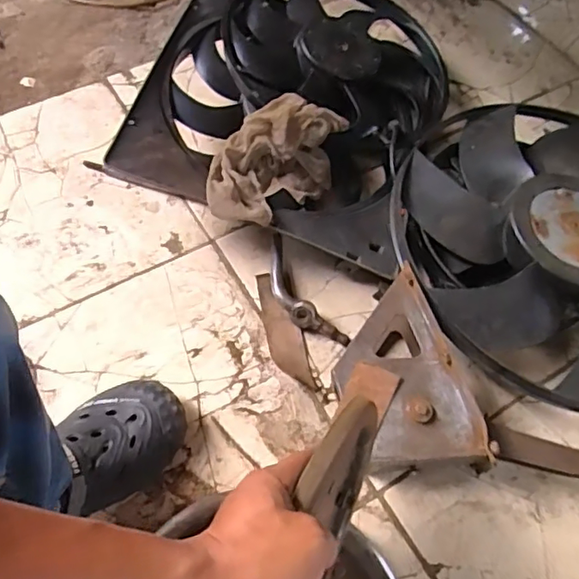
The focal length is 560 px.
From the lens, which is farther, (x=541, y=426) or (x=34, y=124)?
(x=34, y=124)

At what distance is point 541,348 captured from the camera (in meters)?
0.764

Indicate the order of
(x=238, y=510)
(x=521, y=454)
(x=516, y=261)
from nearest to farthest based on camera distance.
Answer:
(x=238, y=510), (x=521, y=454), (x=516, y=261)

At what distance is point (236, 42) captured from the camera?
31.45 inches

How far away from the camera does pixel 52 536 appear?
0.849 ft

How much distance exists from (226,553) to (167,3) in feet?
3.248

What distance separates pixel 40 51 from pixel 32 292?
0.466 m

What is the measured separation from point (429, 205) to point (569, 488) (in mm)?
371

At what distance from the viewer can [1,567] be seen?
0.237 meters

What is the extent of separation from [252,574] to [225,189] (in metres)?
0.499

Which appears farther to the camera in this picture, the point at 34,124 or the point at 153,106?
the point at 34,124

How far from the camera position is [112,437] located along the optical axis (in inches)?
23.91

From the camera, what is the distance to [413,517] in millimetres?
658

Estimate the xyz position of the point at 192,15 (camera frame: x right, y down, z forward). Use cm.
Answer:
(-14.8, -42.1, 82.9)

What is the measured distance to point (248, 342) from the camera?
741mm

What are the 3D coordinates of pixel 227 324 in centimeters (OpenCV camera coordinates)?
(-8.3, 4.6, 74.9)

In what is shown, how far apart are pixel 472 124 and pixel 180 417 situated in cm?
57.1

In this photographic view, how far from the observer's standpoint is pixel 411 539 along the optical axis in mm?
647

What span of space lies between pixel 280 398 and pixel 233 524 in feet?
1.314

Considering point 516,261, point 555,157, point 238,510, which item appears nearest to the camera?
point 238,510

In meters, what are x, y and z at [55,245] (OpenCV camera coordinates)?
(-0.331, -0.062, 0.769)

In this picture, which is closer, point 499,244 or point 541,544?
point 541,544

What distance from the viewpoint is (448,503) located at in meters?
0.668
